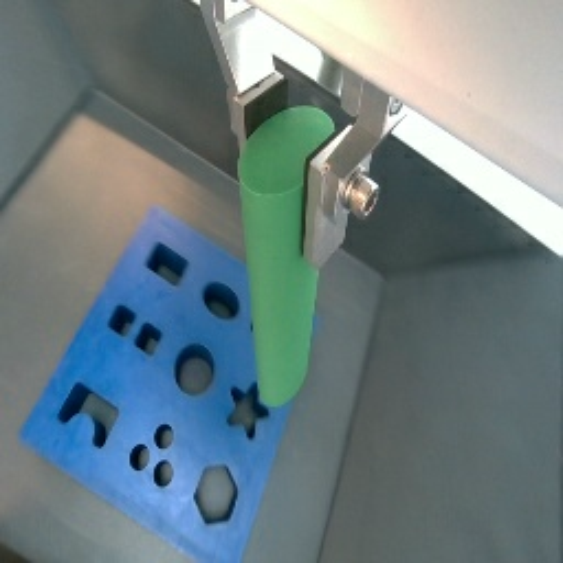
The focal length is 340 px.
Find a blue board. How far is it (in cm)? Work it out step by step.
Position in the image: (152, 405)
Endpoints: (82, 328), (278, 442)
Size in pixels = √((278 − 82)² + (442 − 328)²) = 227 px
True size ≈ 22.6 cm
Distance from the camera = focal length × true size / size in pixels = 340 × 22.6 / 227 = 33.9 cm
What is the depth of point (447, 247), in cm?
44.6
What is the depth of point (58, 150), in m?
0.468
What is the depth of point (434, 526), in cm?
33.1
